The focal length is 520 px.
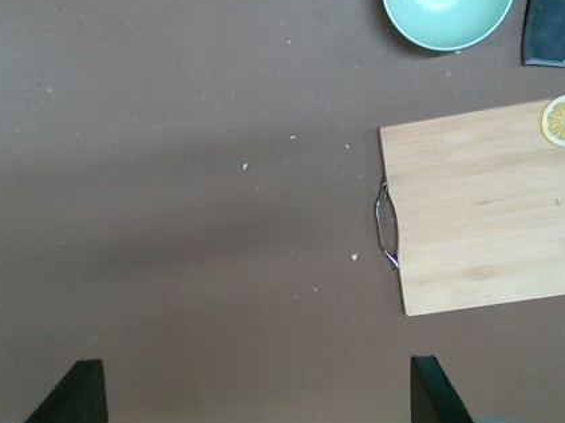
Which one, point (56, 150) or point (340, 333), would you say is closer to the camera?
point (56, 150)

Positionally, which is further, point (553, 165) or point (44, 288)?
point (44, 288)

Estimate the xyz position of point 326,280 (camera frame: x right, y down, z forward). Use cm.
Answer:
(5.4, 8.5, 65.2)

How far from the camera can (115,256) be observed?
26.07 inches

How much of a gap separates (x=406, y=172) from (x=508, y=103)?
5.45 inches

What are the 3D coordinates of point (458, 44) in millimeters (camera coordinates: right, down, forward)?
(182, -172, 519)

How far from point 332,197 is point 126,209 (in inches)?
9.99

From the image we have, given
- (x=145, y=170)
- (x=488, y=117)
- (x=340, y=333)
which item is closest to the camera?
(x=488, y=117)

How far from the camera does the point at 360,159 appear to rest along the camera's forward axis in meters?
0.606

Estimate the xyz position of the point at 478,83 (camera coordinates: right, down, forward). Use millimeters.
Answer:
(222, -145, 572)

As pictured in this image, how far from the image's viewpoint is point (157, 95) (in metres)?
0.602

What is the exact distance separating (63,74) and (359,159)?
14.25 inches

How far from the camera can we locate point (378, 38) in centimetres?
56.6

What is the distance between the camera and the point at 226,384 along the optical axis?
703mm

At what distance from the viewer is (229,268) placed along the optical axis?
2.153 ft

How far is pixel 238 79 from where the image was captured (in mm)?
590

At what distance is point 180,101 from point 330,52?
0.182 metres

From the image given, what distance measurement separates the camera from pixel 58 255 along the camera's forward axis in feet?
2.190

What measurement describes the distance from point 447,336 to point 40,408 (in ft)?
1.993

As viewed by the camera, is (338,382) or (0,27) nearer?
(0,27)

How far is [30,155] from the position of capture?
63.3 centimetres

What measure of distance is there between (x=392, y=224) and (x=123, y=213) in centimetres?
32.9

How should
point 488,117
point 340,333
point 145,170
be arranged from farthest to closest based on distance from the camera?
1. point 340,333
2. point 145,170
3. point 488,117
